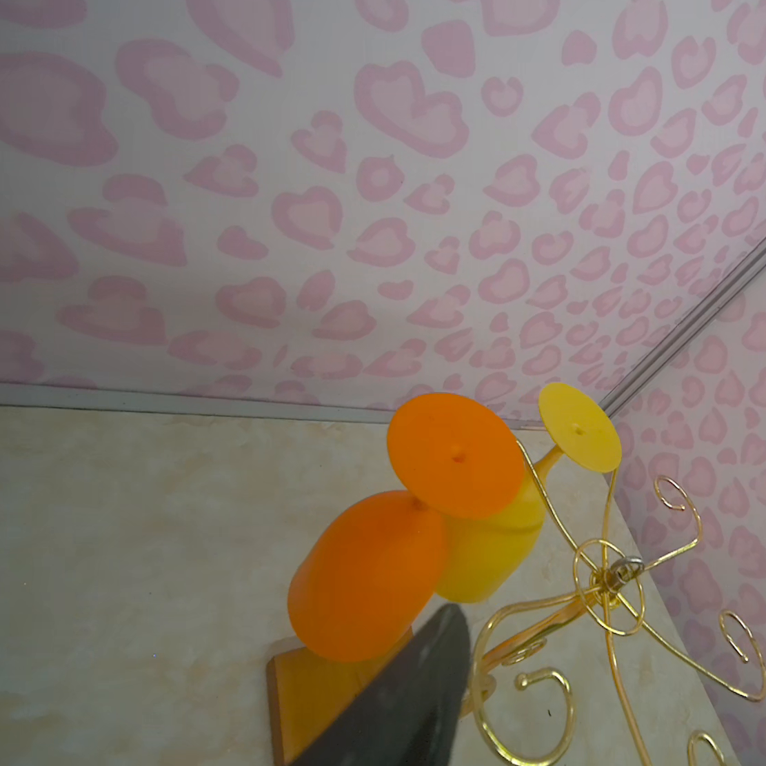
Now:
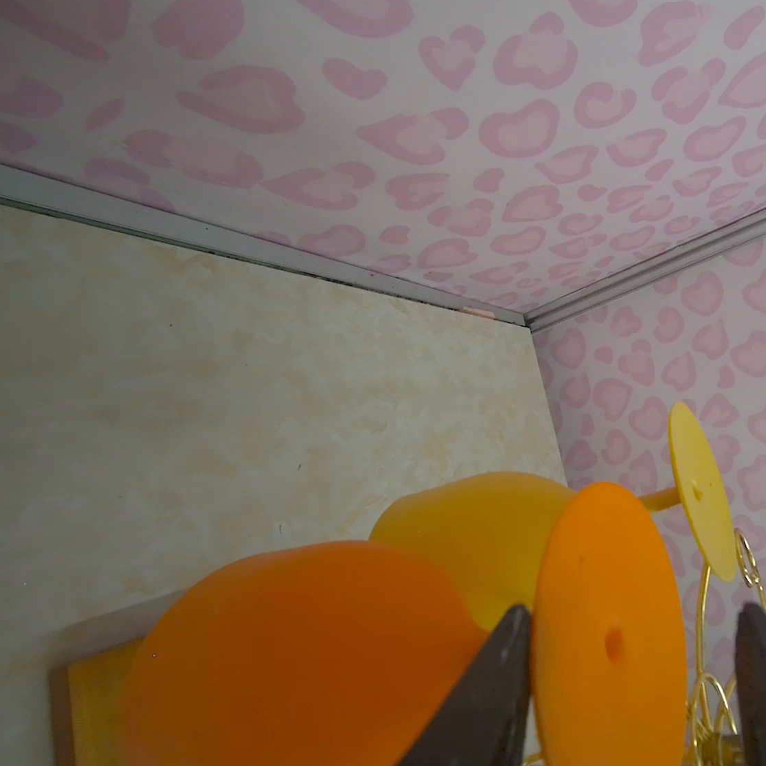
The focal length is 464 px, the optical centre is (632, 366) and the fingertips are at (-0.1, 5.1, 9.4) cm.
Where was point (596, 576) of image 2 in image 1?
[439, 427]
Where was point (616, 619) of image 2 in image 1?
[460, 447]
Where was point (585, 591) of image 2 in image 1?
[429, 429]
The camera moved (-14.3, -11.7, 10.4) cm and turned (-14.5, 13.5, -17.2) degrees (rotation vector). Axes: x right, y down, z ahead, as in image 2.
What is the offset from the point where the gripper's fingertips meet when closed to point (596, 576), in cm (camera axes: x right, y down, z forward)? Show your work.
In image 1: (439, 427)
Lens distortion: small
Without the rotation = (439, 427) rotated by (14.5, -13.5, 17.2) degrees = (298, 222)
Disparity in y = 222 - 576 = -354 px
Pixels from centre = 222 - 366 = -144 px
Depth = (focal length · move down - pixels from centre · move ahead) / disparity = (464 · (-11.7) - (-144) · 10.4) / (-354) = (-5428.8 - (-1497.6)) / (-354) = -3931.2 / (-354) = 11.1 cm
Right of the camera ≈ -0.8 cm
Down from the camera ≈ 4.7 cm
From the fingertips = (right, down, depth) - fingertips = (-0.8, 4.7, 11.1) - (-0.1, 5.1, 9.4) = (-0.7, -0.4, 1.7) cm
Would closing now pinch that exact spot? no
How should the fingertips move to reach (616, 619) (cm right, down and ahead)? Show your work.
In image 1: (460, 447)
Lens distortion: small
Without the rotation = (460, 447) rotated by (14.5, -13.5, 17.2) degrees = (321, 253)
Disparity in y = 253 - 619 = -366 px
Pixels from centre = 253 - 366 = -113 px
Depth = (focal length · move down - pixels from centre · move ahead) / disparity = (464 · (-11.7) - (-113) · 10.4) / (-366) = (-5428.8 - (-1175.2)) / (-366) = -4253.6 / (-366) = 11.6 cm
Right of the camera ≈ -0.4 cm
Down from the camera ≈ 5.9 cm
From the fingertips = (right, down, depth) - fingertips = (-0.4, 5.9, 11.6) - (-0.1, 5.1, 9.4) = (-0.3, 0.8, 2.2) cm
Would closing now pinch that exact spot? no
